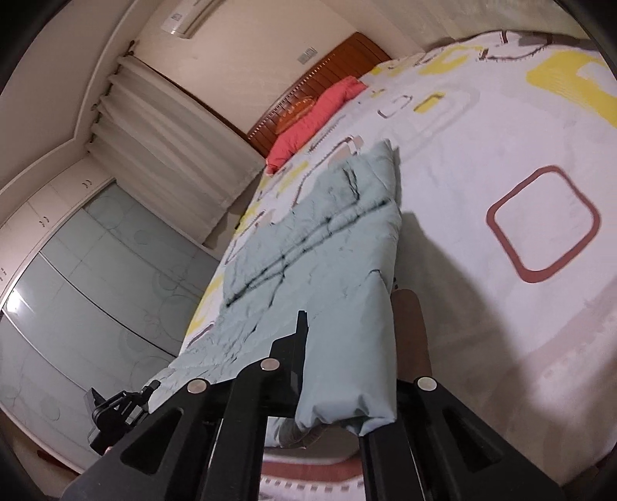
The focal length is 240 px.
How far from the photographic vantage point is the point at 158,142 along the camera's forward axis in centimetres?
177.0

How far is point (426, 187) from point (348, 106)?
1150 mm

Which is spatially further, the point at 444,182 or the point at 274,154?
the point at 274,154

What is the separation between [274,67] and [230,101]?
0.501 meters

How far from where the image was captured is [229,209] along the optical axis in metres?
2.394

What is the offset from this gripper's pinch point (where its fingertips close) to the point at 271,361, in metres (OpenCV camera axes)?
(-0.017, 0.002, -0.045)

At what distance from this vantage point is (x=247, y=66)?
1477 millimetres

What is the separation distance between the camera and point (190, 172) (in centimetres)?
194.3

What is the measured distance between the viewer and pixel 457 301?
15.8cm

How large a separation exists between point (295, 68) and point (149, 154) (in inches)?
66.01

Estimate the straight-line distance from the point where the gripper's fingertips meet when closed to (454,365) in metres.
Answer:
0.102

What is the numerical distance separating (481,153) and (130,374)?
7.744ft

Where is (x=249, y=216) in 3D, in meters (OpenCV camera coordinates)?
(-0.331, -0.231, 1.204)

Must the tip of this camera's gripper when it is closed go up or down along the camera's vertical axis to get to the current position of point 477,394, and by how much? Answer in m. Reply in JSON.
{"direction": "down", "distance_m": 0.048}

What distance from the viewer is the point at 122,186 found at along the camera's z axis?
2075 mm

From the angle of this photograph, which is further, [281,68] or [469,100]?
[281,68]

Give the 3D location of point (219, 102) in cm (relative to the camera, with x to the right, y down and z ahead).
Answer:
(-84.8, -142.6, 168.5)

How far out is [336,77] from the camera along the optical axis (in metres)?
1.486

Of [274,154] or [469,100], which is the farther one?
[274,154]

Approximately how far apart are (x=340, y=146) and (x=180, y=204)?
7.352ft

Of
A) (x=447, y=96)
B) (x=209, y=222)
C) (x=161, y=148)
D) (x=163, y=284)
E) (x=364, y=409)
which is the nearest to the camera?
(x=364, y=409)

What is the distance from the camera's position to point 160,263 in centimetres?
217.6

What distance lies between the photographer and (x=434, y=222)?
0.737 ft

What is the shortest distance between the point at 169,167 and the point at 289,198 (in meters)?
2.002

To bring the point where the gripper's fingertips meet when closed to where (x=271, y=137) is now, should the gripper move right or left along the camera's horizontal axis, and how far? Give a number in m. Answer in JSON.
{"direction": "left", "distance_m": 0.361}

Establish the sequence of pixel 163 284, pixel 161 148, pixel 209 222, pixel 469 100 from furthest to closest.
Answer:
1. pixel 209 222
2. pixel 163 284
3. pixel 161 148
4. pixel 469 100

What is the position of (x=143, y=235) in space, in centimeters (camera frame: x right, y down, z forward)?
(-188.0, -27.0, 213.8)
